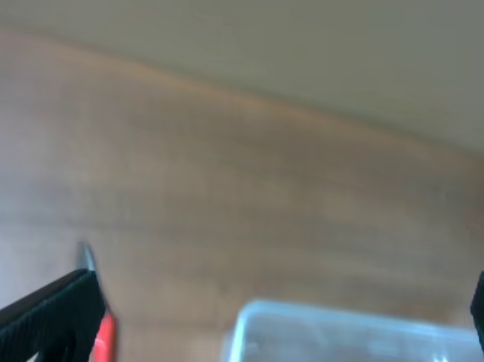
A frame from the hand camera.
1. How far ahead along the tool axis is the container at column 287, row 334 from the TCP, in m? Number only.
0.226
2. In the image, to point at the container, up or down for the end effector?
down
